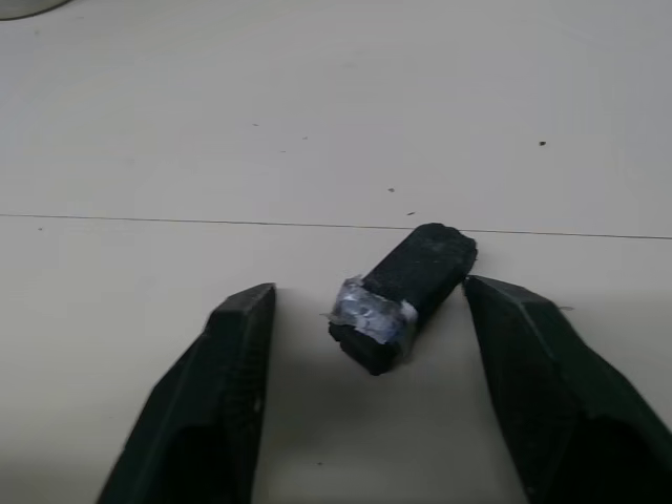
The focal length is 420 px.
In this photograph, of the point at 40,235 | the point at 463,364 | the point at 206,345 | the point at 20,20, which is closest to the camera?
the point at 206,345

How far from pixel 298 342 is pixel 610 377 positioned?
6.2 centimetres

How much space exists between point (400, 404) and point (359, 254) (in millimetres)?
40

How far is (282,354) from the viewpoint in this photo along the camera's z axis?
0.321ft

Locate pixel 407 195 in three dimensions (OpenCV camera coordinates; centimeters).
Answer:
(2.3, -1.7, 12.3)

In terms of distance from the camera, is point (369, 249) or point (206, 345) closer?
point (206, 345)

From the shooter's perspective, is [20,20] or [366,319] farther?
[20,20]

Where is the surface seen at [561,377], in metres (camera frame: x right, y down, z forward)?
(0.035, 0.019, 0.062)

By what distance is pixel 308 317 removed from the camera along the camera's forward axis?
103 mm

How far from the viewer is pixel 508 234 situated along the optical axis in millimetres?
112

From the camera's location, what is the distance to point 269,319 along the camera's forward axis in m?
0.09

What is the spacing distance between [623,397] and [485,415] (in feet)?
0.10

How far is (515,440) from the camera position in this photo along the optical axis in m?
0.07

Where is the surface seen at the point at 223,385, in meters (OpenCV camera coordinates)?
(-0.017, 0.021, 0.064)

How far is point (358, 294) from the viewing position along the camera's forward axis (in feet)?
0.30

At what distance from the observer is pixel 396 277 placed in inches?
3.72

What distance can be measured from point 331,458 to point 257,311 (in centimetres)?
3.3

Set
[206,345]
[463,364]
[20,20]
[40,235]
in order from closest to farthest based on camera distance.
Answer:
[206,345]
[463,364]
[40,235]
[20,20]

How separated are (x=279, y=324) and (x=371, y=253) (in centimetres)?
3.1

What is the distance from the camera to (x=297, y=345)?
9.9 centimetres

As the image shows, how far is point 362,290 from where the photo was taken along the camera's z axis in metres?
0.09
